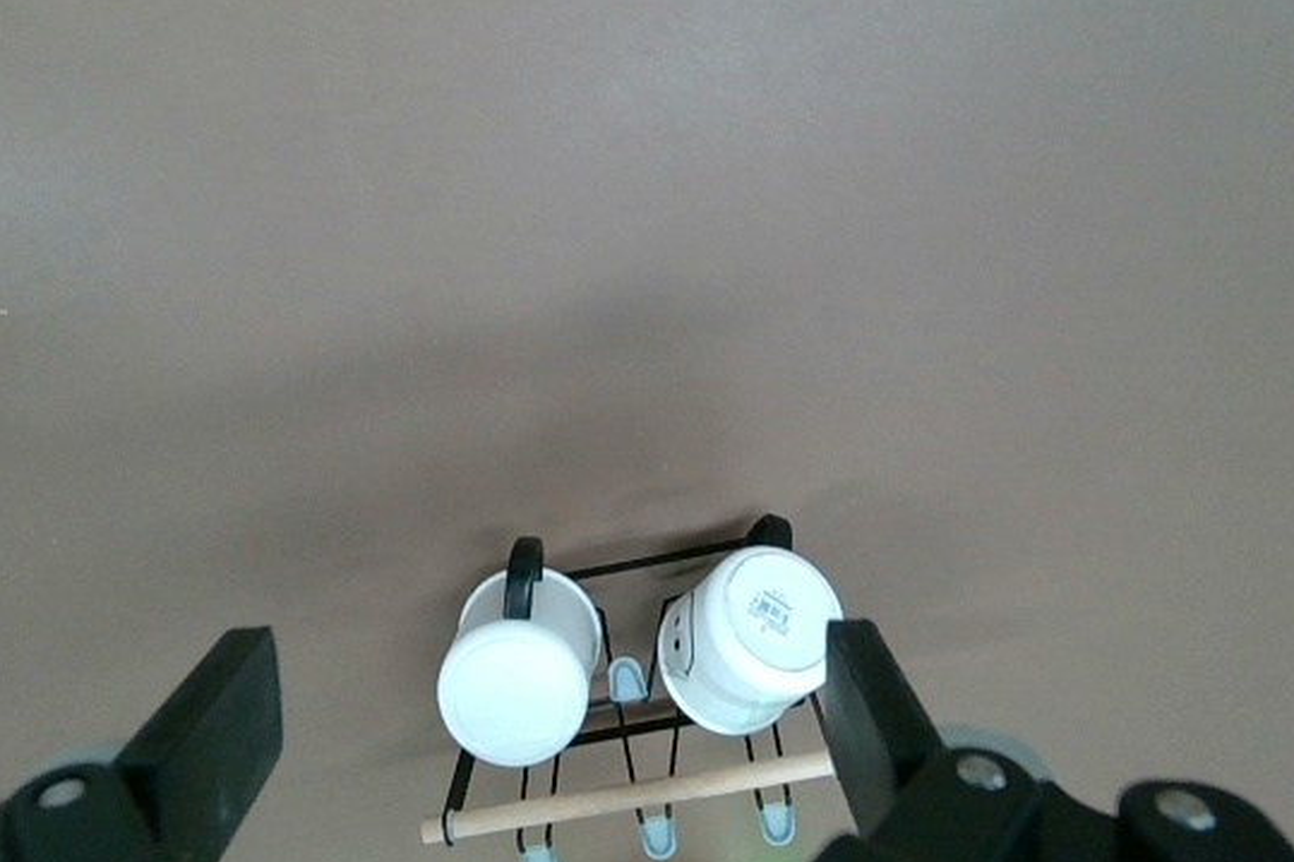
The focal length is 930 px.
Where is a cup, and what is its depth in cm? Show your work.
Pixel: (740, 644)
Edges: (702, 585), (799, 697)
Apparent size = √((799 − 702)² + (697 − 585)²) = 148 px
Physical size ≈ 8.0 cm
Depth = focal length × physical size / apparent size = 930 × 8.0 / 148 = 50.3 cm
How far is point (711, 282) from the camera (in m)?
0.635
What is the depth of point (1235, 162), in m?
0.615
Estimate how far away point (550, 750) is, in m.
0.523
